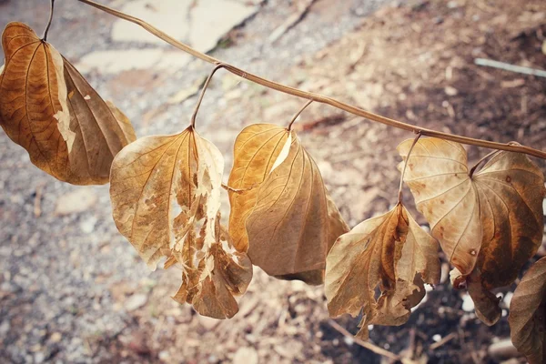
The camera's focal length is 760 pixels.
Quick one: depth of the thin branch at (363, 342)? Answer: The camera is 0.502 m from the thin branch at (363, 342).
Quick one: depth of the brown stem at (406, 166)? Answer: The camera is 0.305 m from the brown stem at (406, 166).
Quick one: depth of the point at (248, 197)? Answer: The camera is 0.315 m from the point at (248, 197).
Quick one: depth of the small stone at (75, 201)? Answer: The camera is 0.673 m from the small stone at (75, 201).
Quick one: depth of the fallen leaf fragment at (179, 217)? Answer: The camera is 0.311 m from the fallen leaf fragment at (179, 217).
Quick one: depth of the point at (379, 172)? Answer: The camera is 0.605 m from the point at (379, 172).
